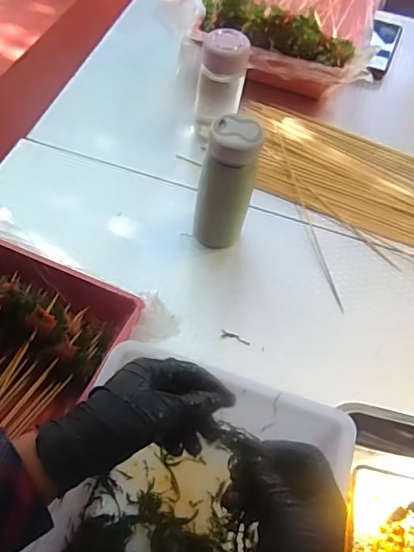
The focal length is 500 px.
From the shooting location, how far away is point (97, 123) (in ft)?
2.68

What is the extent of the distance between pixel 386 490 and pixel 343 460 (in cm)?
10.6

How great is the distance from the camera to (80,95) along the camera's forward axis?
848 millimetres

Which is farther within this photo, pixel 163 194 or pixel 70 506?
pixel 163 194

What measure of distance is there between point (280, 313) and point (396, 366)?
0.15 meters

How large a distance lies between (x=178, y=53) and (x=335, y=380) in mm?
591

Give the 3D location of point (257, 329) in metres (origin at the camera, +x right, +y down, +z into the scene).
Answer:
(0.061, 0.069, 0.621)

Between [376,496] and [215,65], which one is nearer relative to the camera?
[376,496]

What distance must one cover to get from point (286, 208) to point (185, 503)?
1.408 feet

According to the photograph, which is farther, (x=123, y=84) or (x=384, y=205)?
(x=123, y=84)

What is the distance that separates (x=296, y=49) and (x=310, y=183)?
22.3cm

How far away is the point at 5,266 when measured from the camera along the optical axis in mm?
542

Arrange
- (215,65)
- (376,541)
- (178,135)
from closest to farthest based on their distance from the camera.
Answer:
(376,541) < (215,65) < (178,135)

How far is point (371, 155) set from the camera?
0.84 metres

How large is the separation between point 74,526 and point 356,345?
1.285 ft

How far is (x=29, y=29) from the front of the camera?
1.40m

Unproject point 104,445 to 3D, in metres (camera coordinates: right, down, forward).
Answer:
(-0.066, 0.110, 0.303)

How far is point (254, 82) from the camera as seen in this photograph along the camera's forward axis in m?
0.90

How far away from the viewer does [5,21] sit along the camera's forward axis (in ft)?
4.58

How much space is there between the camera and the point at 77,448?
29.1 centimetres

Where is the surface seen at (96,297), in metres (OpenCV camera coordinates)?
(-0.126, 0.026, 0.557)

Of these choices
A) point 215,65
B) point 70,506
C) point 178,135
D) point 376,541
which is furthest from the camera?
point 178,135

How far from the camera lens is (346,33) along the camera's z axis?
92.8 cm
